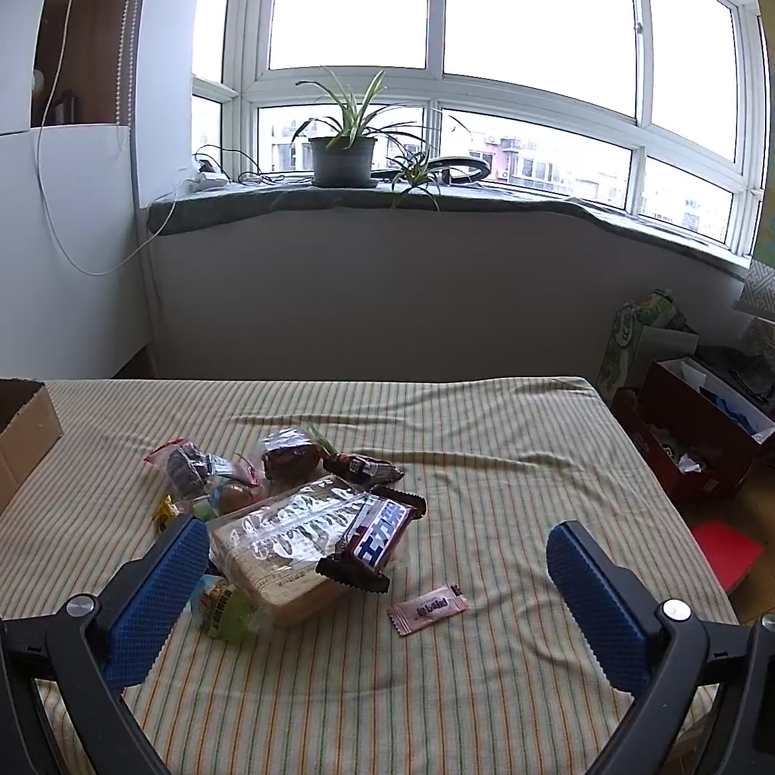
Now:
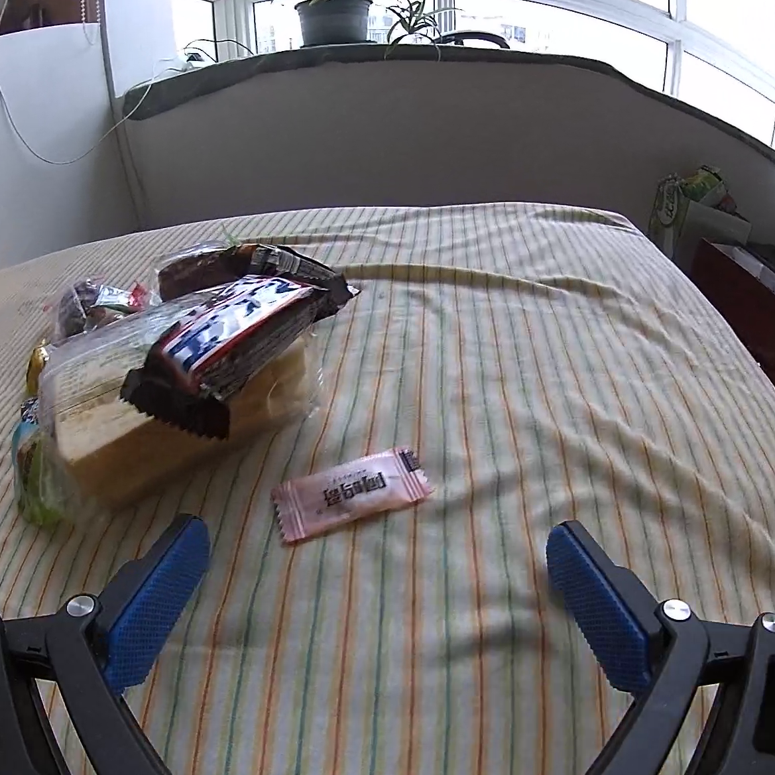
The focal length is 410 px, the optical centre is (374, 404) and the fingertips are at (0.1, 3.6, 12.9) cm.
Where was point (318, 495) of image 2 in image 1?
[414, 611]
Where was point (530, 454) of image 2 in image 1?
[515, 581]
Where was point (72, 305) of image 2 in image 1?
[187, 470]
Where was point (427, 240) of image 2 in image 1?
[442, 424]
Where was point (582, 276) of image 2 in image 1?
[548, 451]
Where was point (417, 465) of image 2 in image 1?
[460, 592]
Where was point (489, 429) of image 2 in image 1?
[493, 569]
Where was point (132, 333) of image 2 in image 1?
[289, 522]
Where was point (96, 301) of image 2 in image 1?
[211, 469]
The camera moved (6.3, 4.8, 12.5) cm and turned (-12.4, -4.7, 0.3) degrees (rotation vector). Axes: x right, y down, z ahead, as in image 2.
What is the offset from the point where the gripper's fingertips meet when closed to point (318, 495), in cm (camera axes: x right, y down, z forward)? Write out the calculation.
In image 1: (414, 611)
Lens distortion: large, but it has little effect on this depth
Corrected for the turn = (414, 611) rotated by (12.4, 4.7, -0.3) degrees = (445, 510)
Shift in x = 445 - 318 = 127 px
Pixels from centre = 445 - 374 = 71 px
Depth = (focal length * move right - pixels from centre * move ahead) / shift = (410 * 6.3 - 71 * 12.5) / 127 = (2583 - 887.5) / 127 = 1695.5 / 127 = 13.4 cm
Right of the camera = (x - centre x) * depth / focal length = (318 - 374) * 13.4 / 410 = -1.8 cm
Down from the camera = (y - centre y) * depth / focal length = (495 - 404) * 13.4 / 410 = 3.0 cm
Offset = (right, down, depth) - fingertips = (-1.8, 3.0, 13.4) - (0.1, 3.6, 12.9) = (-1.9, -0.6, 0.5) cm
If I closed now, would that point be between the fingertips? maybe
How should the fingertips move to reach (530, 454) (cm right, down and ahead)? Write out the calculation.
In image 1: (515, 581)
Lens distortion: too large to triangulate
Depth by eye ≈ 13.9 cm
Right of the camera ≈ 5.6 cm
Down from the camera ≈ 1.8 cm
Offset = (right, down, depth) - fingertips = (5.6, 1.8, 13.9) - (0.1, 3.6, 12.9) = (5.5, -1.8, 1.0) cm
If I closed now, would that point be between the fingertips? no
